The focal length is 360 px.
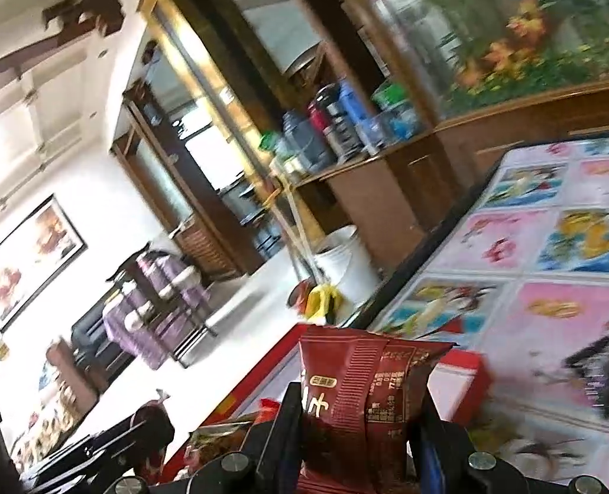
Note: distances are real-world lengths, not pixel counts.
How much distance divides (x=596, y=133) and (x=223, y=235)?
3.729m

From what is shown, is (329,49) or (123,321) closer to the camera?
(329,49)

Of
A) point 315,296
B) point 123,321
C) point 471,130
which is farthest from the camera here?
point 123,321

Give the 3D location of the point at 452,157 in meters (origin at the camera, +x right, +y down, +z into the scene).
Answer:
(0.621, -0.403, 1.452)

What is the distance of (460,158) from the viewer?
4.655 ft

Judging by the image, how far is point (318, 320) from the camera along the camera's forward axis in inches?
84.97

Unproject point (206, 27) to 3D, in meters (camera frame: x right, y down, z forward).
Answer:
(-0.669, -1.428, 1.981)

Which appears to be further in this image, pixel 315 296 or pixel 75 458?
pixel 315 296

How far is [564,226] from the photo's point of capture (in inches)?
13.80

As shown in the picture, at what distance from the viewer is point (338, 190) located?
73.24 inches

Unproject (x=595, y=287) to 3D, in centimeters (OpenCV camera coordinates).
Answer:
(26.0, 2.8, 25.1)

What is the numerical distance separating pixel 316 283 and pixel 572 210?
210.1 centimetres

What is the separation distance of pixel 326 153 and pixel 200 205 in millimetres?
2279

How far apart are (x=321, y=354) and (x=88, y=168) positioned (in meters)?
5.701

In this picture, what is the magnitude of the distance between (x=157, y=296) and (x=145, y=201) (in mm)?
2716

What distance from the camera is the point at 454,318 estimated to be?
0.341 m

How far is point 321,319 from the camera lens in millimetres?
2144

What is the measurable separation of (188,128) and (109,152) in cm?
128.6

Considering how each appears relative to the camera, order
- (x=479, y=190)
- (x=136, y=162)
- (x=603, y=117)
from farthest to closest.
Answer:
(x=136, y=162) > (x=603, y=117) > (x=479, y=190)

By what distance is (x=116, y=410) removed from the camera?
2.939m

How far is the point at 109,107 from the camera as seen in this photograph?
3846 mm

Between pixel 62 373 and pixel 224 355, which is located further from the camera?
pixel 62 373

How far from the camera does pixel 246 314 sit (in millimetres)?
3029
